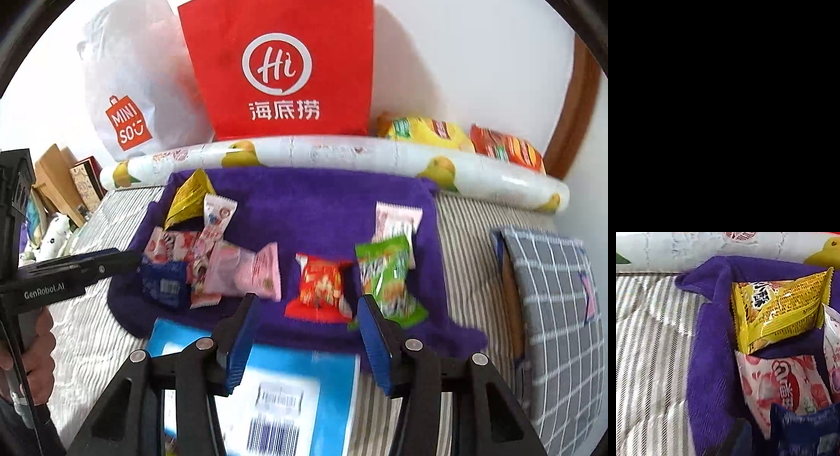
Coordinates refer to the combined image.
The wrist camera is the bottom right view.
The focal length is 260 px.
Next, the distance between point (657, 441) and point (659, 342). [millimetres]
84 mm
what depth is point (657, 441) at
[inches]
7.0 in
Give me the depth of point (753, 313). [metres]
0.203 m
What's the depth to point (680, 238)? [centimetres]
21.8 cm
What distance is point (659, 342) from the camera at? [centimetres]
22.3 cm
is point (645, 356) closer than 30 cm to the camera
yes
